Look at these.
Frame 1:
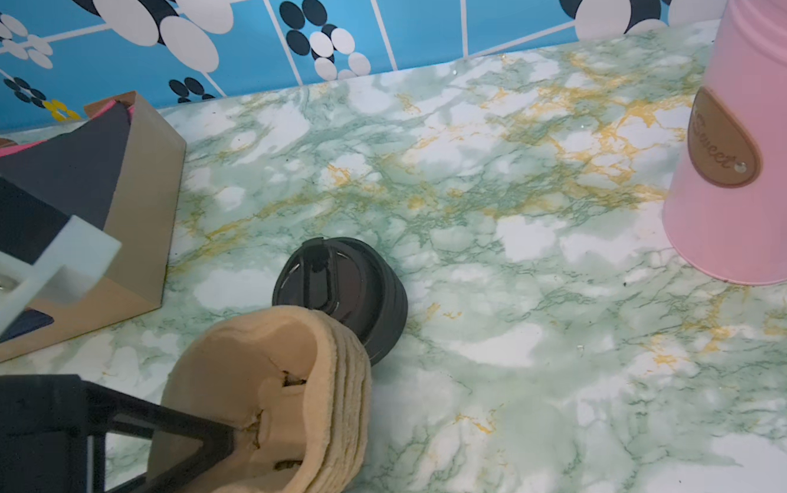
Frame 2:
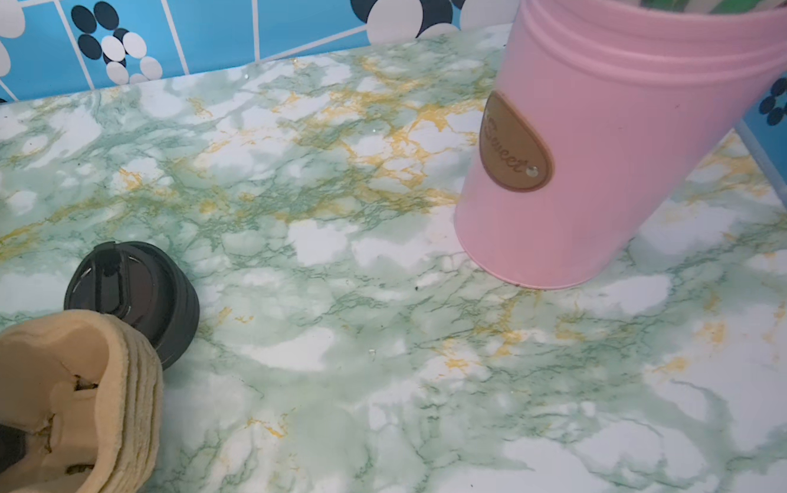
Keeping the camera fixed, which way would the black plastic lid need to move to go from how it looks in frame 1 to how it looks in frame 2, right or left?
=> Left.
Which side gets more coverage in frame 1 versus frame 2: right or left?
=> Left.
